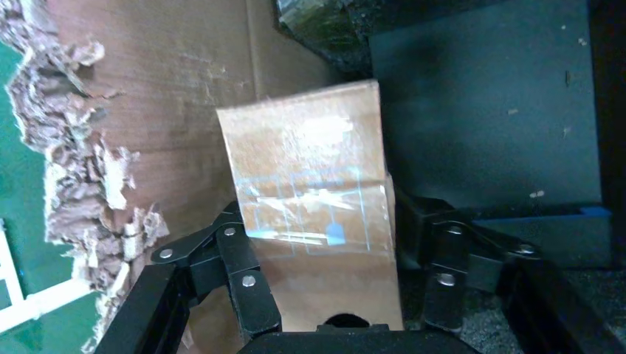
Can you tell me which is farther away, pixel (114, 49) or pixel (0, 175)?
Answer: pixel (114, 49)
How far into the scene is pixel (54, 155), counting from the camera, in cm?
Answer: 12.9 cm
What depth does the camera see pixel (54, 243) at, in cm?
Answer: 12.9 cm
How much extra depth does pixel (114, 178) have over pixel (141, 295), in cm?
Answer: 5.6 cm
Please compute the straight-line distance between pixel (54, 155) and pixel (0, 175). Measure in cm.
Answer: 1.8 cm
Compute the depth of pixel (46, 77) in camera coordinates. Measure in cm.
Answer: 12.8 cm
